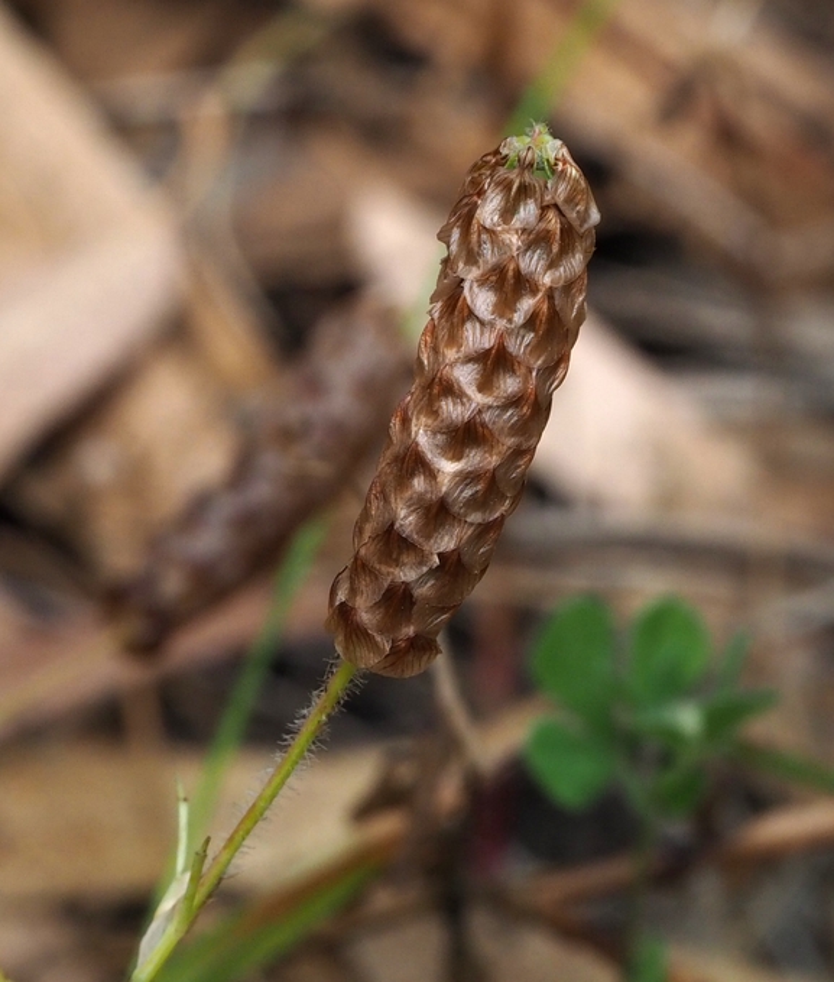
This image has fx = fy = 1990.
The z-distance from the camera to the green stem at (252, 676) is nine centimetres.
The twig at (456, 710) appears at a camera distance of eight centimetres.
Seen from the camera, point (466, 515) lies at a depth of six centimetres.
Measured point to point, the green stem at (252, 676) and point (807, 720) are three centimetres apart.
